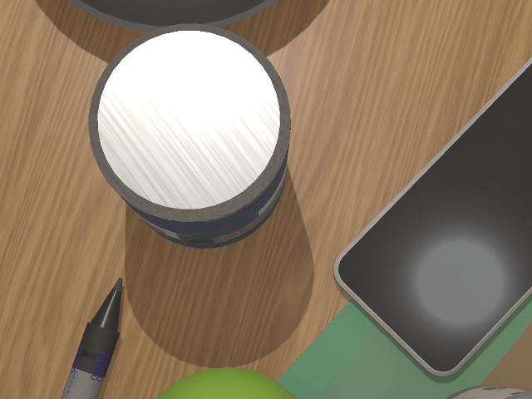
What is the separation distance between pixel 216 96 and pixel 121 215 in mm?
124

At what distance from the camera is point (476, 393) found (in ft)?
1.447

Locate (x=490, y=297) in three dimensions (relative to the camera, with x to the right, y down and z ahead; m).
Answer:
(0.100, 0.044, 0.476)

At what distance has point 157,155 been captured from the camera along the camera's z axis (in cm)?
38.3

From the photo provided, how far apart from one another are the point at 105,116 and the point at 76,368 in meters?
0.135

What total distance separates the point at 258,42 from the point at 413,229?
0.114 metres

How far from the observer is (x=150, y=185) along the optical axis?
382 mm

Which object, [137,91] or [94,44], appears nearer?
[137,91]

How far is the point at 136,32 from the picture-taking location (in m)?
0.503

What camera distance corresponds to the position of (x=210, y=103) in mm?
386

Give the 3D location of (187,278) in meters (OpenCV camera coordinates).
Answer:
(-0.036, 0.036, 0.487)

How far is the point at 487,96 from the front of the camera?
19.64 inches

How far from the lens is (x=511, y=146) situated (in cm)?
48.5

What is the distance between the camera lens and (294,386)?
0.479 m

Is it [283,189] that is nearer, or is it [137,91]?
[137,91]

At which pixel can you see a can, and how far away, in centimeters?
[193, 133], 38.4 centimeters

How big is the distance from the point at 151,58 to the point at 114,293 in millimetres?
130
